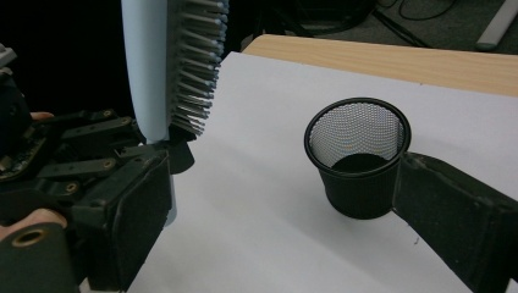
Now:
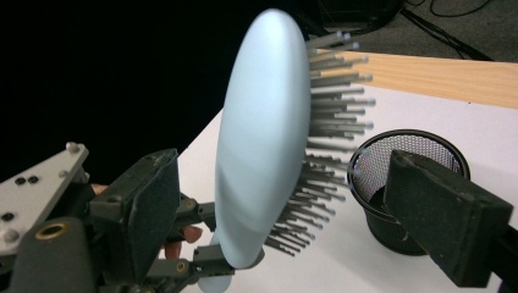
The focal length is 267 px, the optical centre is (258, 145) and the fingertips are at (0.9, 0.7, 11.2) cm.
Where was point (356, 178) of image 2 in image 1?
[313, 144]
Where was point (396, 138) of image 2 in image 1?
[354, 105]
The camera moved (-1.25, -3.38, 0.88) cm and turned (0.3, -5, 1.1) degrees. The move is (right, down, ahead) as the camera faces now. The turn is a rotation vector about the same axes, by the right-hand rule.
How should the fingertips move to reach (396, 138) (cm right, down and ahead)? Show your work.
In image 1: (354, 105)
Lens distortion: small
Without the rotation = (354, 105) rotated by (-0.3, 5, -1.1) degrees = (380, 103)
Disparity in y = 103 - 138 = -35 px
Pixels from centre = 103 - 145 = -42 px
Depth = (focal length · move down - pixels from centre · move ahead) / disparity = (267 · (-3.38) - (-42) · 0.88) / (-35) = (-902.46 - (-36.96)) / (-35) = -865.5 / (-35) = 24.7 cm
Right of the camera = (x - centre x) · depth / focal length = (396 - 258) · 24.7 / 267 = 12.8 cm
Down from the camera = (y - centre y) · depth / focal length = (138 - 145) · 24.7 / 267 = -0.6 cm
From the fingertips = (right, down, depth) - fingertips = (12.8, -0.6, 24.7) - (0.9, 0.7, 11.2) = (11.9, -1.3, 13.5) cm
Between the fingers? no
